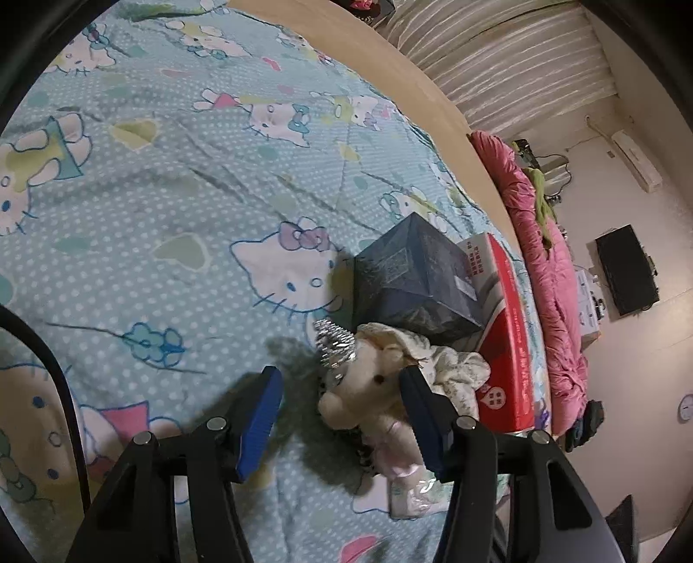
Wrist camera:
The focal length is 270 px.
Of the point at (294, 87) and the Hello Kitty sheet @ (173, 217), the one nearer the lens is the Hello Kitty sheet @ (173, 217).
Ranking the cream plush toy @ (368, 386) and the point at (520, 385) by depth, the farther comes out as the point at (520, 385).
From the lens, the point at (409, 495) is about 0.149 meters away.
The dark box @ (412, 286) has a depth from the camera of 0.159 meters.
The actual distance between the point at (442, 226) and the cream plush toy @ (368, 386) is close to 0.309 meters.
